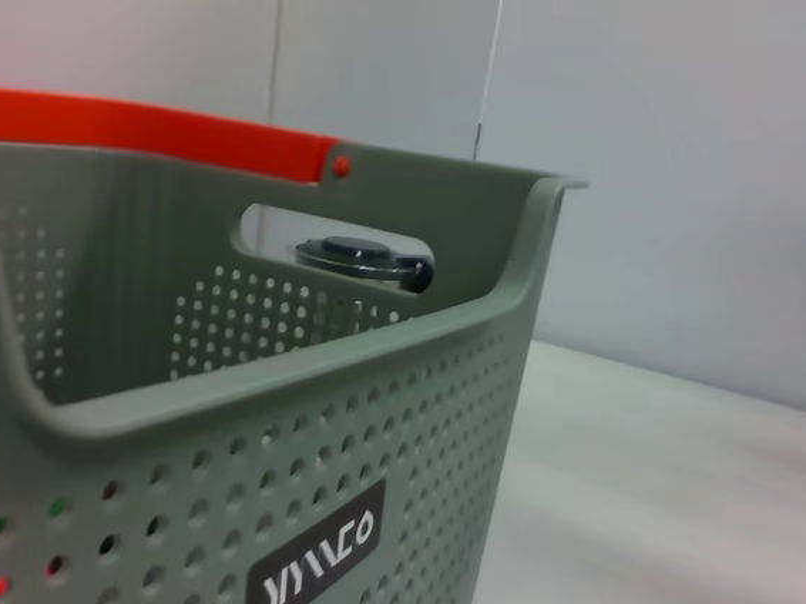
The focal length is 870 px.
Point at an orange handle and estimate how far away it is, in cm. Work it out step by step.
Position in the image: (128, 127)
Edges: (121, 149), (126, 102)
Size in pixels = √((126 − 121)² + (149 − 102)²) = 47 px
Physical size ≈ 2.3 cm
Distance = focal length × physical size / size in pixels = 870 × 2.3 / 47 = 42.6 cm
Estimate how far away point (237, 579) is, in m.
0.179
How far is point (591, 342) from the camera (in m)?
0.903
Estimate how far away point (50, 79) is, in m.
0.433
